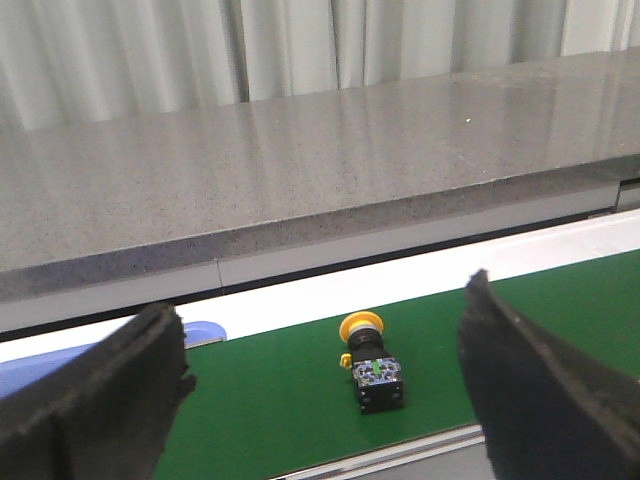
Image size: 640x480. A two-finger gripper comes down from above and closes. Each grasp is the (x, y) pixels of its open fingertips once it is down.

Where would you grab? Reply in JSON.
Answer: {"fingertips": [[317, 356], [409, 347]]}

